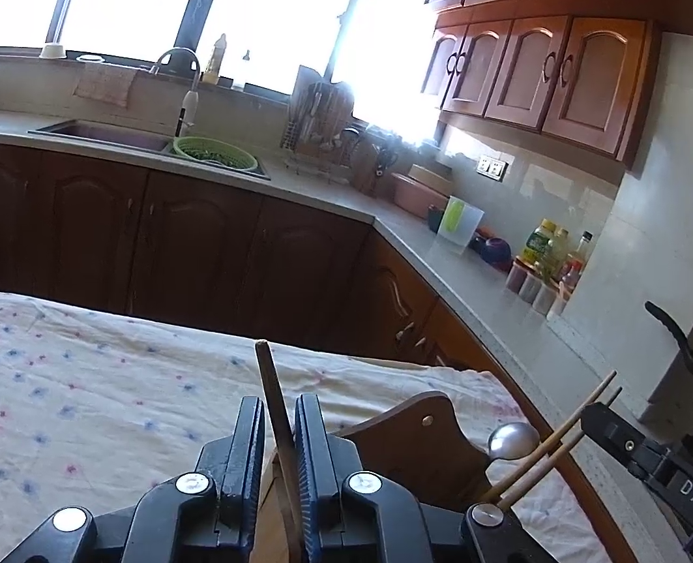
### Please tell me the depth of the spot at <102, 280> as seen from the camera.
about 1.1 m

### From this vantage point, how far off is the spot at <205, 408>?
about 0.4 m

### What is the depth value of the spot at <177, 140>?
about 1.2 m

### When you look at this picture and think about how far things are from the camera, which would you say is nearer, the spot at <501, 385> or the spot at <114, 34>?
the spot at <501, 385>

